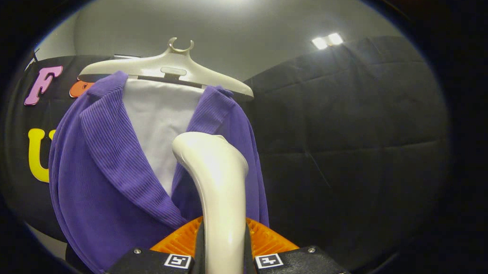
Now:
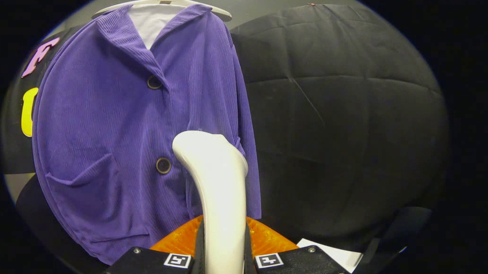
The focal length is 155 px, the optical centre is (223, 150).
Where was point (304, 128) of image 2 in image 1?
[317, 203]
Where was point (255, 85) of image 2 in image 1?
[270, 156]
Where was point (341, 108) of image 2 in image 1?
[354, 183]
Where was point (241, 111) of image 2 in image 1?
hidden
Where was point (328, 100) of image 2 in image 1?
[342, 176]
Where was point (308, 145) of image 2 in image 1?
[319, 219]
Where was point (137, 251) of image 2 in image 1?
on the gripper
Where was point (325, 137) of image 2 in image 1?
[336, 211]
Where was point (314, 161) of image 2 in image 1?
[323, 232]
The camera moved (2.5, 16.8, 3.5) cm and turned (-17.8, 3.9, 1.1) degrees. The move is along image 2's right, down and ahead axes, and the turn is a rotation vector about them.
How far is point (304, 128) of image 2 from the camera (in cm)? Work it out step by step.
Match in image 1: (317, 203)
Lens distortion: too large to triangulate
Depth by eye ≈ 53.9 cm
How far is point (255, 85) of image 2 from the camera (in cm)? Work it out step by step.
Match in image 1: (270, 156)
Lens distortion: too large to triangulate
Depth by eye ≈ 67.5 cm
